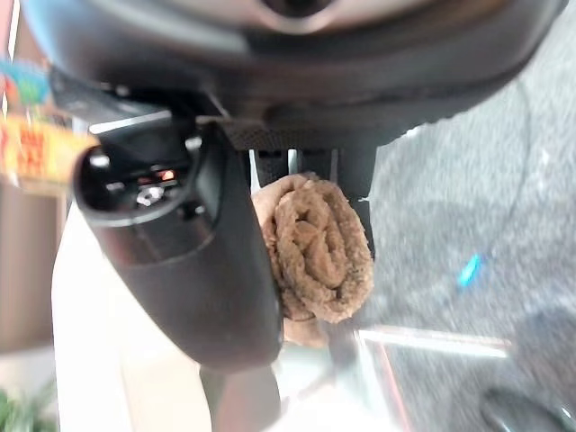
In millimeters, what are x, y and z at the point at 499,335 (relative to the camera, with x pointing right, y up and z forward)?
(308, -161, 388)

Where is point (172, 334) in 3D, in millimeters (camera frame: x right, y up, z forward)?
(-34, -33, 81)

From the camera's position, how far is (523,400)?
35.4 cm

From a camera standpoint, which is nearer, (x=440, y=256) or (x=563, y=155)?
(x=563, y=155)

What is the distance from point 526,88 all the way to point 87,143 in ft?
2.086

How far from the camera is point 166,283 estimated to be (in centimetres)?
6.7

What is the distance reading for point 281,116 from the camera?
0.059m

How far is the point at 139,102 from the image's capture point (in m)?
0.055

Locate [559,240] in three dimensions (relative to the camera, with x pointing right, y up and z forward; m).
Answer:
(0.364, -0.023, 0.356)

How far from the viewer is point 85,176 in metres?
0.062

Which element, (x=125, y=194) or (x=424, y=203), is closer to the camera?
(x=125, y=194)

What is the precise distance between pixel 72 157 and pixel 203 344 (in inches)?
16.85

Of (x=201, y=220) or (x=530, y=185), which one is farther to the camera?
(x=530, y=185)

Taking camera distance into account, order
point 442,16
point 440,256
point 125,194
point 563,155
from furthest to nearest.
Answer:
1. point 440,256
2. point 563,155
3. point 125,194
4. point 442,16

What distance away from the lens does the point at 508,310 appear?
384 millimetres

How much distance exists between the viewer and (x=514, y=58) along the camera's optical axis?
5.1cm

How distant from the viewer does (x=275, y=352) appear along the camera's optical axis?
0.097 meters

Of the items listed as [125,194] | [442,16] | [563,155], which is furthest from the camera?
[563,155]

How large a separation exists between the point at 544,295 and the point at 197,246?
1.582 ft

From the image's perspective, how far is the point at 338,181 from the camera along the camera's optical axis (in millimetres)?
109

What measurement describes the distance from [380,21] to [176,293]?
0.071m

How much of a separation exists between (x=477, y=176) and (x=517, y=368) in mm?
280
